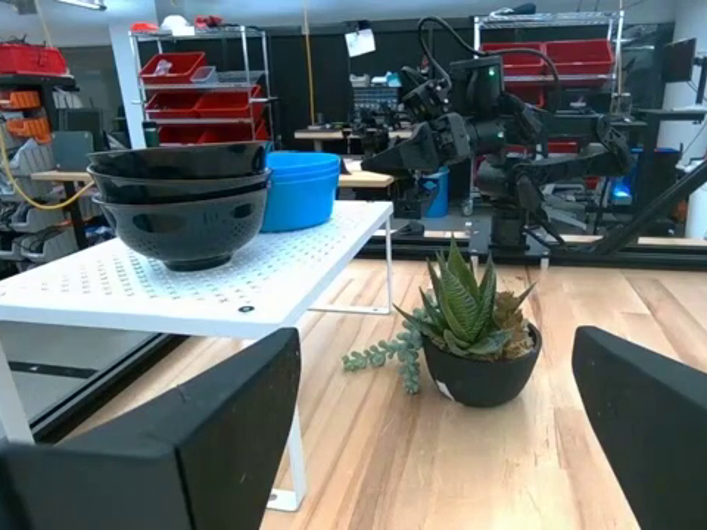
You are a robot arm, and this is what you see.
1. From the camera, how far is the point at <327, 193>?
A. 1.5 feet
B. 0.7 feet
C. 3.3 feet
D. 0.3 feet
A.
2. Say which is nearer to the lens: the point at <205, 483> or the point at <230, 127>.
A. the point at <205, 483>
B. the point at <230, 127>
A.
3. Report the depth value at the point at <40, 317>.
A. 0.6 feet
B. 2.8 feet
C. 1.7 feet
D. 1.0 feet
D.
